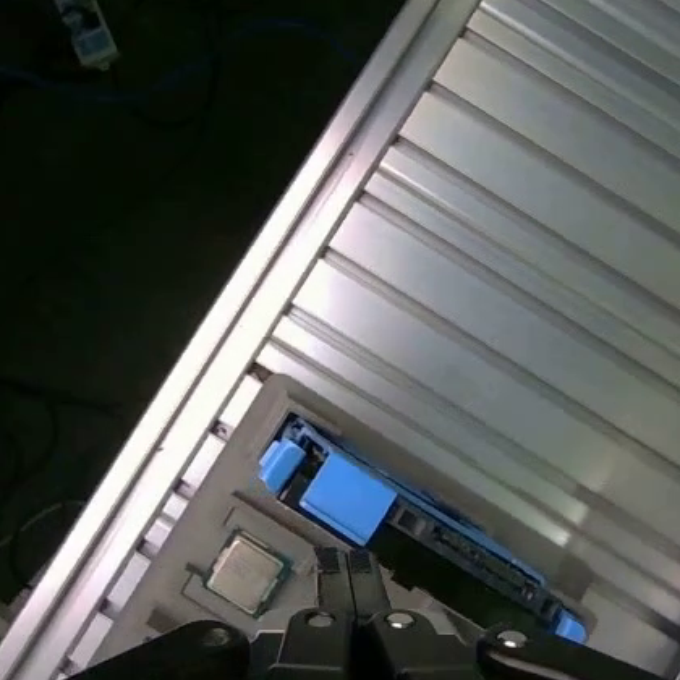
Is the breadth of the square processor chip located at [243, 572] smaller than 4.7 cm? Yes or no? Yes
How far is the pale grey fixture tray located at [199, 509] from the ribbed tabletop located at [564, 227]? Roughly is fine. 27 cm
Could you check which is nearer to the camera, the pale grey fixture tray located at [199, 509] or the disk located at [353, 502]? The disk
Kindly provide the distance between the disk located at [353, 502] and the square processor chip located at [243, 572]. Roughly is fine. 16 cm
